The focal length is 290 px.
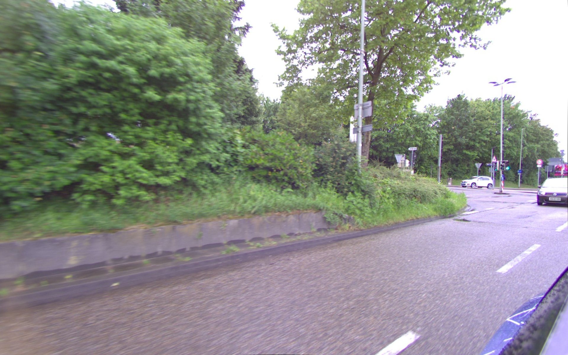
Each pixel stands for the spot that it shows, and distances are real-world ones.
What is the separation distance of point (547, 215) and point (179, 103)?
14.3 meters

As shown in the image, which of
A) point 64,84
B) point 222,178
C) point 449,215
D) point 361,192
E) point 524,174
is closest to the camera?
point 64,84

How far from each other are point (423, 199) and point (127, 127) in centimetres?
1073

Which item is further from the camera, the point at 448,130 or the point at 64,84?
the point at 448,130

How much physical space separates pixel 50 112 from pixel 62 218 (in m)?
1.50

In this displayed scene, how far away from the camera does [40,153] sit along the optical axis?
4.22 metres

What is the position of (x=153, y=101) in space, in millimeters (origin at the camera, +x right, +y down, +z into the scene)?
(-2198, -1205, 5077)

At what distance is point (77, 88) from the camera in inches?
164

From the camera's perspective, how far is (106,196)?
17.4 ft

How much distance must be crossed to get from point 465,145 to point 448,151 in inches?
116

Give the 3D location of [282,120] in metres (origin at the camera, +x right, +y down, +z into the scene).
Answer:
(0.09, -1.99, 11.31)

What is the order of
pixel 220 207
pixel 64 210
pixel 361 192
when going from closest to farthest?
pixel 64 210 < pixel 220 207 < pixel 361 192

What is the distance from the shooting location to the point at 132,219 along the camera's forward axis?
4923 mm

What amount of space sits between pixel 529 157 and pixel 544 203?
53597 millimetres

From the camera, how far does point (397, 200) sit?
34.1 feet

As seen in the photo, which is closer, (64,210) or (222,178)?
(64,210)

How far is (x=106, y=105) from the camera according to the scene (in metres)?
4.59

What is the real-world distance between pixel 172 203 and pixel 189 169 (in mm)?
880

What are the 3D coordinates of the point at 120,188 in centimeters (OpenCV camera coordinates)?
(-262, 22, 481)

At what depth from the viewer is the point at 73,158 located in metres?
4.42

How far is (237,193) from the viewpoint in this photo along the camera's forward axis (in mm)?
6534

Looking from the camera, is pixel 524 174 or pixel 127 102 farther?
pixel 524 174

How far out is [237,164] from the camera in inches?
291
